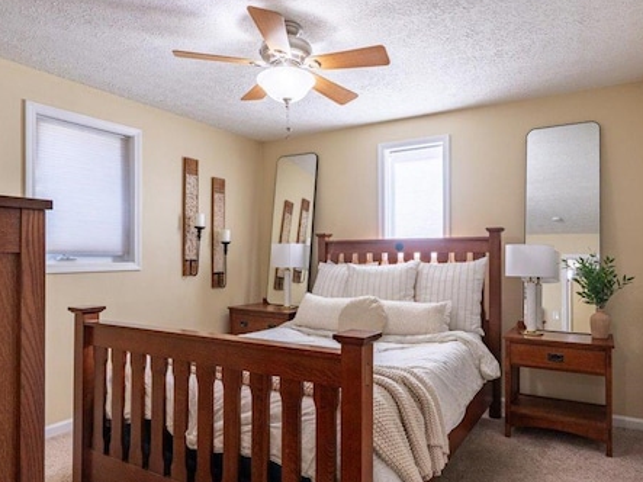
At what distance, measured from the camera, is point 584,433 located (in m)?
2.63

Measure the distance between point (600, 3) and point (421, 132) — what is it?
6.28 feet

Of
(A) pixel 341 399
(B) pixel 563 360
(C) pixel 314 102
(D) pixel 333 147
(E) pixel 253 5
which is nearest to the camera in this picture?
(A) pixel 341 399

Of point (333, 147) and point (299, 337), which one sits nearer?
point (299, 337)

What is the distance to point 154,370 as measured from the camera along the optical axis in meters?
2.15

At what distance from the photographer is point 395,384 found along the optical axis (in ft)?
6.06

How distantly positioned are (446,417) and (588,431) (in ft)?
4.10

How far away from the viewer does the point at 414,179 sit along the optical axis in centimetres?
400

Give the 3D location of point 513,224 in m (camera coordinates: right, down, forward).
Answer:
(1.55, -0.13, 3.44)

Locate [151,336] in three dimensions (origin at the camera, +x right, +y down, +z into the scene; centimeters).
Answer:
(-77, 44, 215)

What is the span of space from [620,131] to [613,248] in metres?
0.85

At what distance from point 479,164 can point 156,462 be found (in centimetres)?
303

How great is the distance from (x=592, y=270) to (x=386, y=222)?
1.80m

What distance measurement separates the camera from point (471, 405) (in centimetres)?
263

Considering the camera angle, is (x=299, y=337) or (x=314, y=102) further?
(x=314, y=102)

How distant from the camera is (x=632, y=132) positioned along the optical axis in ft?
9.75

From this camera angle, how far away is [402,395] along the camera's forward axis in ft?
5.89

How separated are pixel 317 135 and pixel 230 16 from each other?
7.34ft

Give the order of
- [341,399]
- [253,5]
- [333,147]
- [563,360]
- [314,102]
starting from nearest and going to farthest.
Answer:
1. [341,399]
2. [253,5]
3. [563,360]
4. [314,102]
5. [333,147]

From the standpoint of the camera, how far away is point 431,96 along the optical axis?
339 centimetres

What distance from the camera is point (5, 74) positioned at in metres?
3.06

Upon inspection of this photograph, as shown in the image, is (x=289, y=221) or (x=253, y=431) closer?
(x=253, y=431)

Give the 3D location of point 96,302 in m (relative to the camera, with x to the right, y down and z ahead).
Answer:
(-1.65, 0.46, 3.50)
